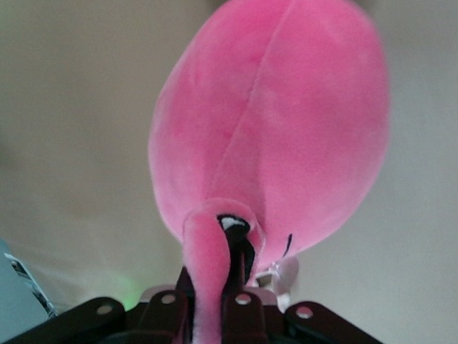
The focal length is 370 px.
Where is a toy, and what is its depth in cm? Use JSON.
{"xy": [282, 109], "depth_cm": 17.2}
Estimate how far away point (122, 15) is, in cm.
38.8
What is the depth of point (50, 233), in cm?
77.9
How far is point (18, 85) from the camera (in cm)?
51.6
